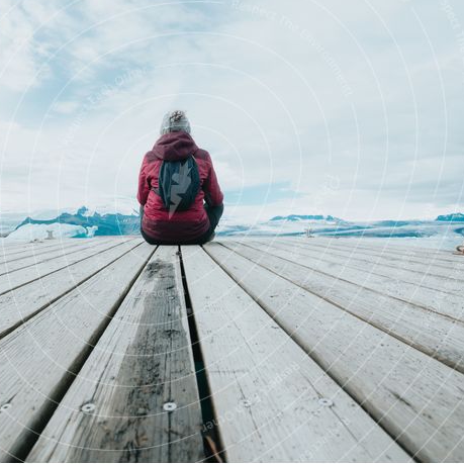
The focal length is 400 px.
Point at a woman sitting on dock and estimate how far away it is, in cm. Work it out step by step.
Pixel: (178, 188)
Opposite edges: (174, 111), (181, 244)
Apparent span = √((181 − 174)² + (244 − 111)²) = 133 px
Physical span ≈ 86.0 cm
Distance from the camera = focal length × physical span / apparent span = 400 × 86.0 / 133 = 258.6 cm
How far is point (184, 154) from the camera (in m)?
2.486
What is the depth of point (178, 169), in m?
2.491
